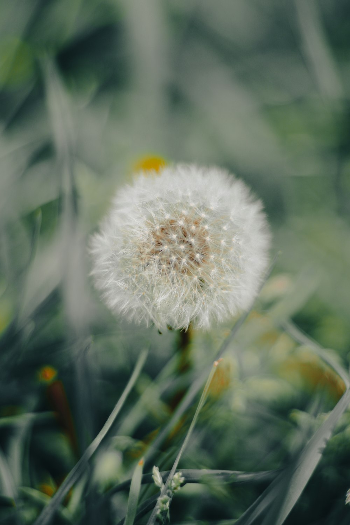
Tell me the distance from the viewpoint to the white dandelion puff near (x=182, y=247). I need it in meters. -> 0.112 m
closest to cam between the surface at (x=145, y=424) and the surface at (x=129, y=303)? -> the surface at (x=129, y=303)
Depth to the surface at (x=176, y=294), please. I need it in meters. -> 0.109 m
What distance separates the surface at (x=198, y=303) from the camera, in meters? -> 0.109 m
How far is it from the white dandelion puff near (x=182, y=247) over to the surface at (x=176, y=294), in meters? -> 0.011 m
